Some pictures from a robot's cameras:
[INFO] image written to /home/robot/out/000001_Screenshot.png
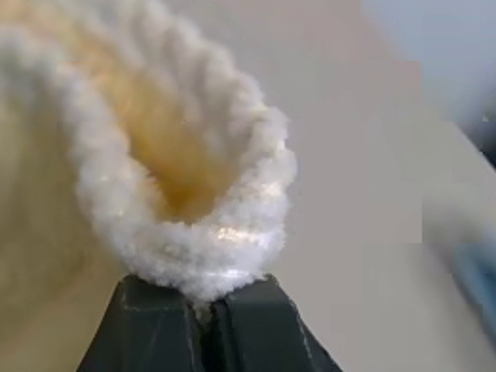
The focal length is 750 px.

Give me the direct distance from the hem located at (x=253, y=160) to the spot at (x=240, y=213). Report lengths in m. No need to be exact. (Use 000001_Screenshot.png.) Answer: 0.01
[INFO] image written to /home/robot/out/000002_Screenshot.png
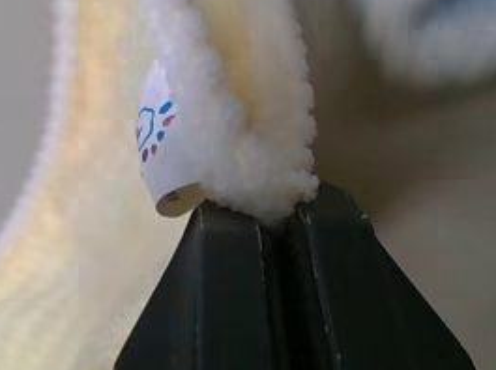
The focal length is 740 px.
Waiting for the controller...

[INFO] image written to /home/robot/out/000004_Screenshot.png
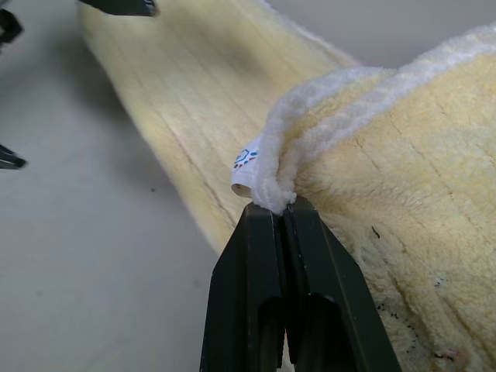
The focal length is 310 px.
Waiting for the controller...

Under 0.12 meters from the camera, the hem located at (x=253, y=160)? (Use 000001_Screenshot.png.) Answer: yes
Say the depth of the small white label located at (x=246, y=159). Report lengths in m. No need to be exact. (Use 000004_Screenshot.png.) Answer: 0.09
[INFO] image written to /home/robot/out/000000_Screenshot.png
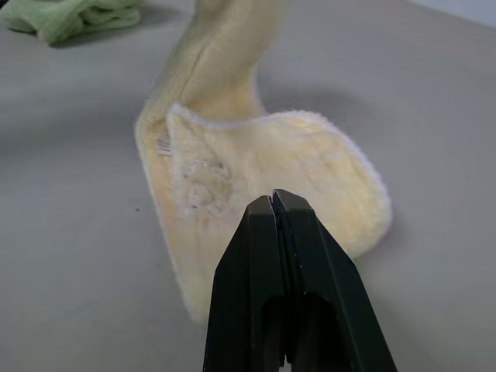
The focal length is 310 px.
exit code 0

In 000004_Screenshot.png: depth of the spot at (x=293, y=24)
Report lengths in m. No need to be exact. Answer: 0.19
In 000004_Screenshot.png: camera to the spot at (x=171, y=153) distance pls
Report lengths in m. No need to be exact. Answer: 0.14
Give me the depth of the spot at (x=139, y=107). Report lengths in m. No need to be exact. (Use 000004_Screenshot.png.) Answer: 0.16
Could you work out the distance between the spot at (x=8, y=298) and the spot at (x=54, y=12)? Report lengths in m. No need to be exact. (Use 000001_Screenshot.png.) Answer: 0.04
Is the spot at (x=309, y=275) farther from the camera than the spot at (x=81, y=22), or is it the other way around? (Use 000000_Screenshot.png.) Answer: spot at (x=81, y=22)
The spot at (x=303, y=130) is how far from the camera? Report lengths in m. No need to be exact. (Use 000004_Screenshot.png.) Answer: 0.11
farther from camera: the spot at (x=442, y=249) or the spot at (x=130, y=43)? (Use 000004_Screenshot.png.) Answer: spot at (x=130, y=43)
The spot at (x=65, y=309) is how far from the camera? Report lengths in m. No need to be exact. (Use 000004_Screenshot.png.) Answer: 0.14
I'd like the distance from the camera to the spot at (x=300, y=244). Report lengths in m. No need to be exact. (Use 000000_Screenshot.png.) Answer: 0.07
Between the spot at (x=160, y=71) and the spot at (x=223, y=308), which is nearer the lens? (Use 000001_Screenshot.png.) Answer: spot at (x=223, y=308)
